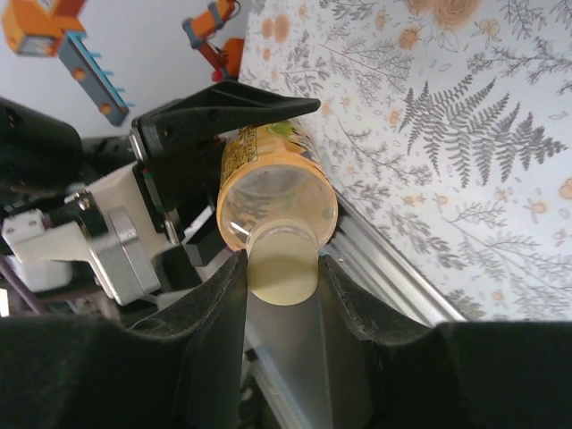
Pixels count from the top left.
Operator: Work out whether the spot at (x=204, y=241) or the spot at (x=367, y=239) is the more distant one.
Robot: the spot at (x=367, y=239)
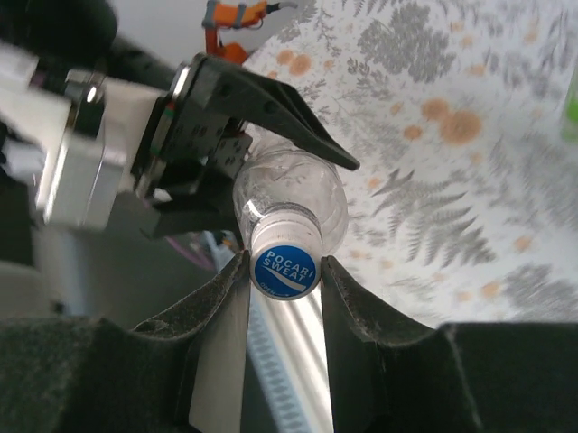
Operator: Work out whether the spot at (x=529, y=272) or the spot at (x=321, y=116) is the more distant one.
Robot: the spot at (x=321, y=116)
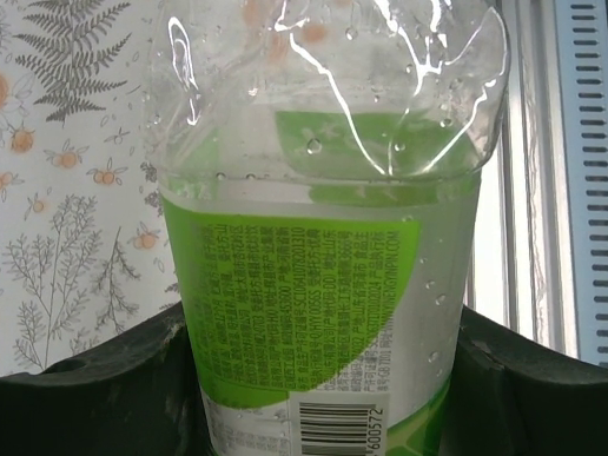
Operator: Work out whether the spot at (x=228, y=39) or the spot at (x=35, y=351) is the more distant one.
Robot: the spot at (x=35, y=351)
